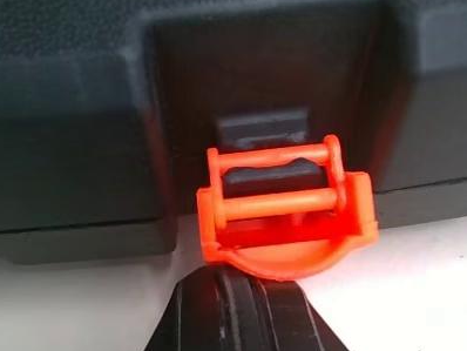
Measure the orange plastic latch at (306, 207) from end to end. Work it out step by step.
Actual size ≈ 2.6 cm
Endpoints: (198, 220), (373, 200)
Size in the image = √((373 − 198)² + (220 − 200)²) = 176 px
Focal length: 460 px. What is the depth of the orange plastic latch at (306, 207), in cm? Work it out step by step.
Distance from the camera = focal length × actual size ÷ size in the image = 460 × 2.6 ÷ 176 = 6.8 cm
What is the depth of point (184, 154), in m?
0.08
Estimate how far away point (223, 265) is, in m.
0.08
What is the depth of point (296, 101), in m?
0.07
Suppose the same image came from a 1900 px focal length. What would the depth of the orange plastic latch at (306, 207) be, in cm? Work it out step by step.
Distance from the camera = focal length × actual size ÷ size in the image = 1900 × 2.6 ÷ 176 = 28.1 cm
